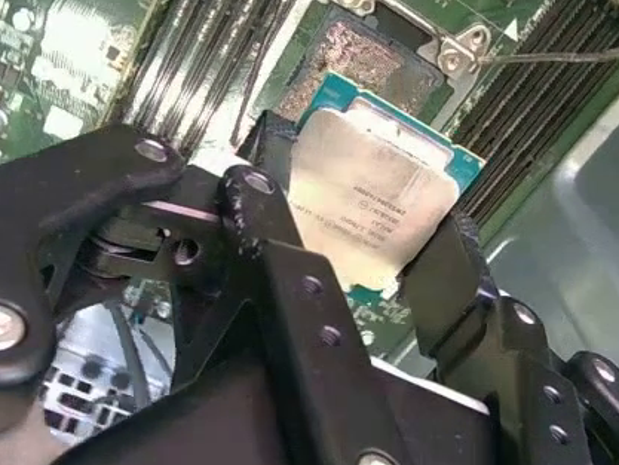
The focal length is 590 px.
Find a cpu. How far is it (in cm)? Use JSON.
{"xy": [371, 193], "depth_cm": 14.7}
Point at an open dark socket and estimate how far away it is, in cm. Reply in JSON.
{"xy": [368, 58], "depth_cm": 22.6}
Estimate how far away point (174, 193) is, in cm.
10.8
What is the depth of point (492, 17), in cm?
22.2
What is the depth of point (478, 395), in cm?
10.5
